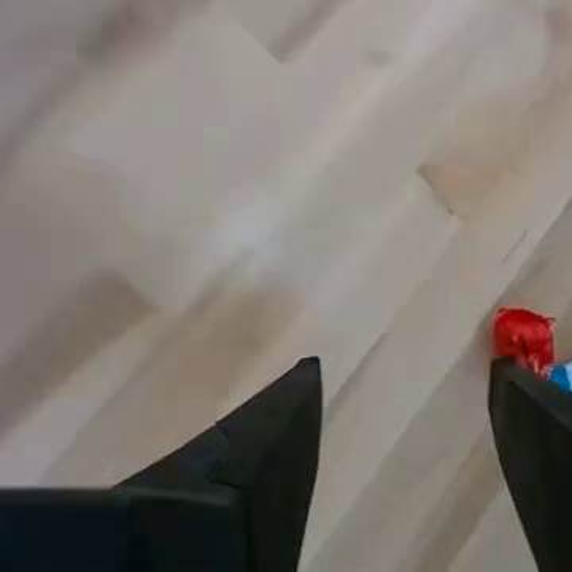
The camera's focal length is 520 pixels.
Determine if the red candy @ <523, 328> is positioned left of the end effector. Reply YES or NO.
NO.
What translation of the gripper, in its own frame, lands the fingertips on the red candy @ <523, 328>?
0.081 m to the right, 0.063 m down, 0.170 m forward.
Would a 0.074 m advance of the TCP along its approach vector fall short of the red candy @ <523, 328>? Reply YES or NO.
YES.
